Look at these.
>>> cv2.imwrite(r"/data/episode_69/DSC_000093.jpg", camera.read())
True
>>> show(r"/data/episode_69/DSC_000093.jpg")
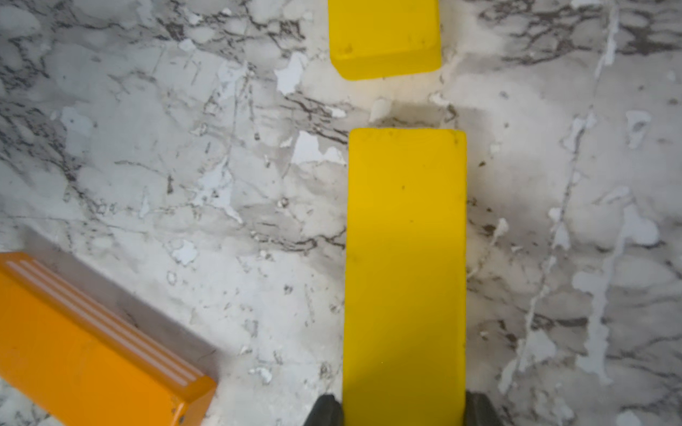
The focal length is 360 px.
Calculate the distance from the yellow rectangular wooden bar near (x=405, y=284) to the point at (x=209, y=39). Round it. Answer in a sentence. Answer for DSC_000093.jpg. As the crow flies, the yellow rectangular wooden bar near (x=405, y=284) to the point at (x=209, y=39) is 10 centimeters.
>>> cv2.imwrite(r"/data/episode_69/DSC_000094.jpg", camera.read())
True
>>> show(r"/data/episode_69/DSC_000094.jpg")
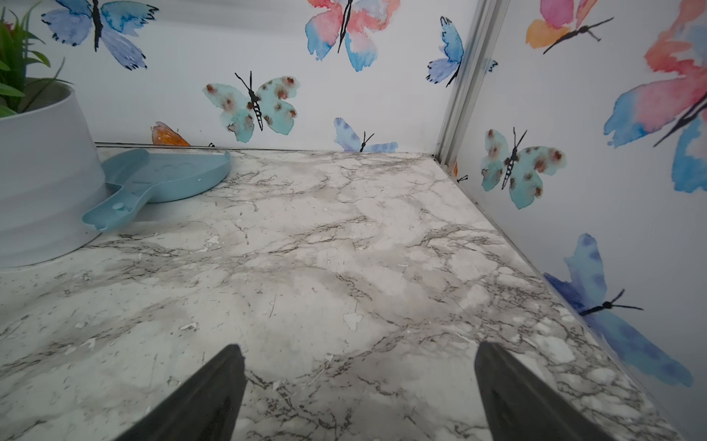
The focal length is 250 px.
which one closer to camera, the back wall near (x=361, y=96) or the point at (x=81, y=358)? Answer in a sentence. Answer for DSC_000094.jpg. Between the back wall near (x=361, y=96) and the point at (x=81, y=358), the one more in the foreground is the point at (x=81, y=358).
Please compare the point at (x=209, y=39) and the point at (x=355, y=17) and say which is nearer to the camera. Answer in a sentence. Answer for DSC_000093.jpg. Of the point at (x=209, y=39) and the point at (x=355, y=17), the lower depth value goes to the point at (x=355, y=17).
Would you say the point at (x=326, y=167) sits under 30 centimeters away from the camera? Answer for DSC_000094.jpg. No
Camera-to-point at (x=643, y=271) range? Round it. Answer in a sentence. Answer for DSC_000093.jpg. The point at (x=643, y=271) is at a depth of 8 centimeters.
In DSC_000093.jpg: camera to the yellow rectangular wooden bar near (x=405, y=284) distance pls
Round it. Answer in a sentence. The camera is separated from the yellow rectangular wooden bar near (x=405, y=284) by 8 centimeters.
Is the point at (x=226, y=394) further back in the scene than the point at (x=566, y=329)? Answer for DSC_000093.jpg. Yes
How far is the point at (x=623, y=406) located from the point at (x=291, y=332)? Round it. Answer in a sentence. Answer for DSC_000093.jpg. In the real scene, the point at (x=623, y=406) and the point at (x=291, y=332) are separated by 9 centimeters, point to point.
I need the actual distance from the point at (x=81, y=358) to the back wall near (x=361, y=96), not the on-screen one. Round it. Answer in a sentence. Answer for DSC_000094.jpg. The point at (x=81, y=358) and the back wall near (x=361, y=96) sit about 45 centimeters from each other.
